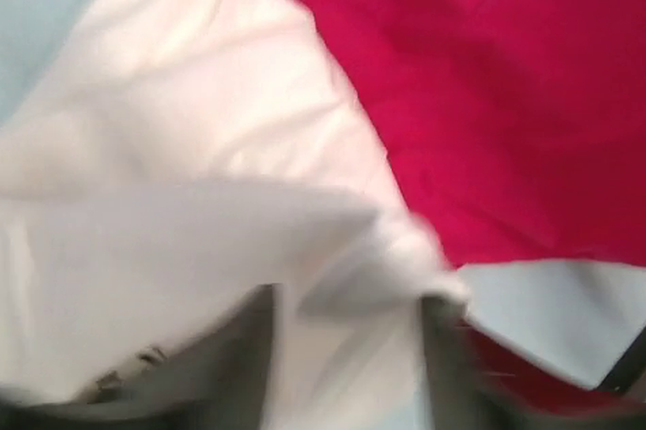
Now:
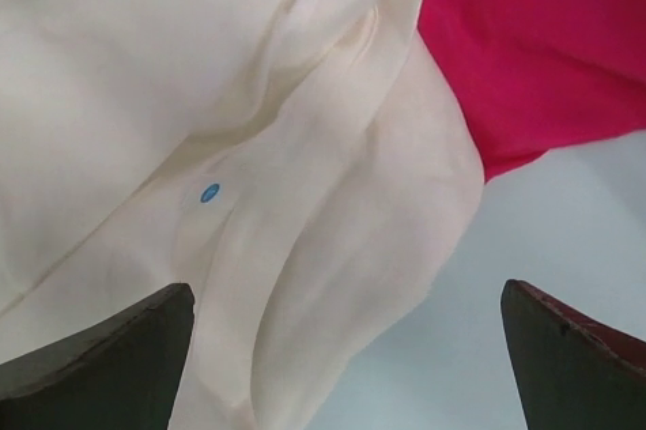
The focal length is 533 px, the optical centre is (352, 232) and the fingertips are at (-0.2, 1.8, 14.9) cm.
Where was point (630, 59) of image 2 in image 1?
[515, 216]
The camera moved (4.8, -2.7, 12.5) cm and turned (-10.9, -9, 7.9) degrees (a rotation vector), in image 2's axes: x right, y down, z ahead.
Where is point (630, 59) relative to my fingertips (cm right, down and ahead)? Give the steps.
Same point in image 1: (515, 216)
Lens distortion: small, but there's too little parallax to triangulate reliably
Depth ≈ 25.2 cm
Right of the camera ≈ 13.3 cm
Down from the camera ≈ -8.3 cm
From the fingertips = (right, down, depth) - fingertips = (13.3, -8.3, 25.2) - (-0.2, 1.8, 14.9) = (13.5, -10.1, 10.3) cm
If I closed now, would that point be between the fingertips? no
